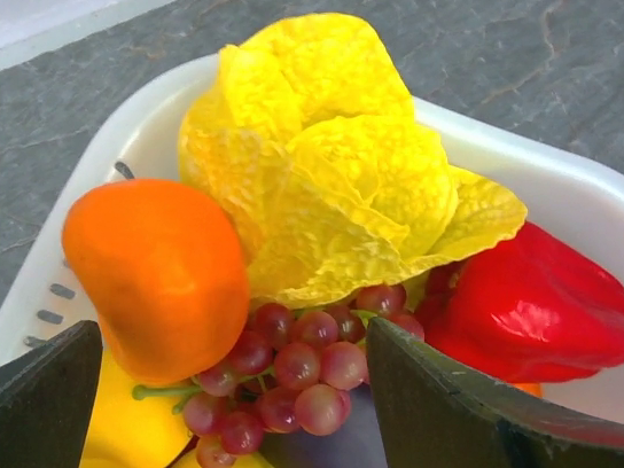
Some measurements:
How wide is the orange toy fruit at [150, 242], so I know how far to open the claw? Reply in plain English.
=> 5.4 centimeters or so.
The white basket at [593, 208] from the orange toy fruit at [150, 242], distance? Reply in plain English.
=> Around 20.1 centimeters.
Please identify which of the orange toy fruit at [150, 242] and the white basket is nearest the camera. Reply in plain English.
=> the orange toy fruit
